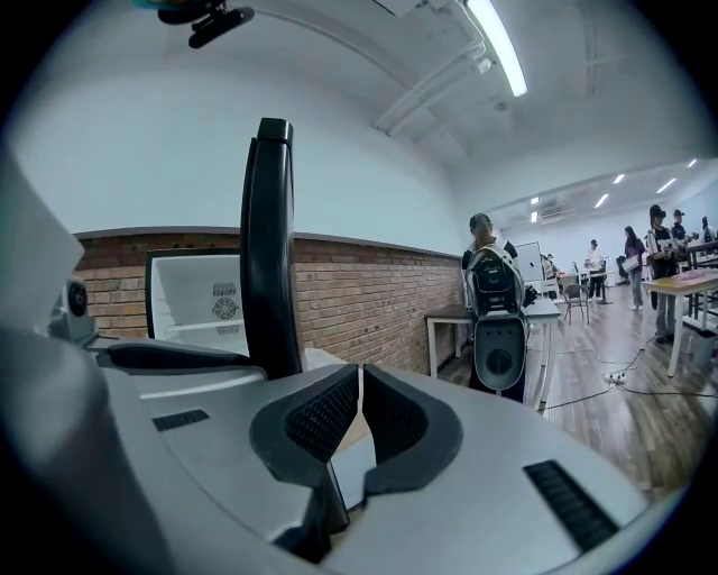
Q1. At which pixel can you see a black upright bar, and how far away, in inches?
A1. (269, 247), 3.9 inches

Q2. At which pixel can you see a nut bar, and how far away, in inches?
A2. I'd need a view that shows the nut bar, and this one doesn't.

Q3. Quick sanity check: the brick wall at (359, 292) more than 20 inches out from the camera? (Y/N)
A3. Y.

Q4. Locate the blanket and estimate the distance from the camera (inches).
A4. I can't see the blanket here.

